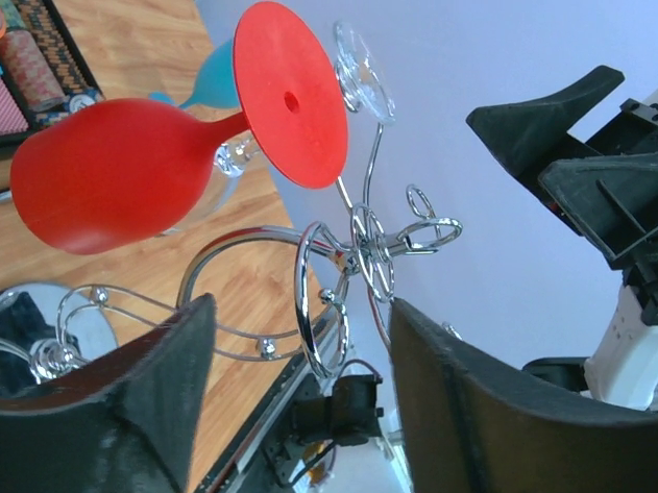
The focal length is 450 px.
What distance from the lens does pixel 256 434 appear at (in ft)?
1.983

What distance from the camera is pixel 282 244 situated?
2.764ft

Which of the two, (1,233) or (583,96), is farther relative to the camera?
(1,233)

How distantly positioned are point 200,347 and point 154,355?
0.030 metres

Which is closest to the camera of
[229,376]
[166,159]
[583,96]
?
[166,159]

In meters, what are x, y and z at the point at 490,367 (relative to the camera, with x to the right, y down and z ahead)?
(0.032, 0.024, 0.091)

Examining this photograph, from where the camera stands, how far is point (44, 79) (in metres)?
0.420

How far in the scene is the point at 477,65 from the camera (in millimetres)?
773

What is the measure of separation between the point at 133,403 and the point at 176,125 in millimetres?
162

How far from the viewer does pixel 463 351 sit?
0.099 metres

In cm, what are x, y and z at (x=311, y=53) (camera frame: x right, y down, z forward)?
(-0.8, -8.2, 19.1)

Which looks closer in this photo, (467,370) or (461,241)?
(467,370)

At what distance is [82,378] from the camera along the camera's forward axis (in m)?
0.077

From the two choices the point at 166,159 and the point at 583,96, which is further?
the point at 583,96

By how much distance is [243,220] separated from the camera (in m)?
0.753

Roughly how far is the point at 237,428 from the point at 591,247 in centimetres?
64.9

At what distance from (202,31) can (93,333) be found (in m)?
0.647

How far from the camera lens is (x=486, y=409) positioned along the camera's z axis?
2.72 inches

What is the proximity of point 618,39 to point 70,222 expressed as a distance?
807 mm

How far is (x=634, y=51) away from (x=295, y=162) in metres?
0.758

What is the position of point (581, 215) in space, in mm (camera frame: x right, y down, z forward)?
(152, -19, 279)

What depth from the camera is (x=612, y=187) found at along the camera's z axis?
0.891ft

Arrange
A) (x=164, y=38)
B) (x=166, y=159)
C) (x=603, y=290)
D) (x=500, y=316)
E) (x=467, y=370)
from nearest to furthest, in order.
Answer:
(x=467, y=370)
(x=166, y=159)
(x=164, y=38)
(x=603, y=290)
(x=500, y=316)
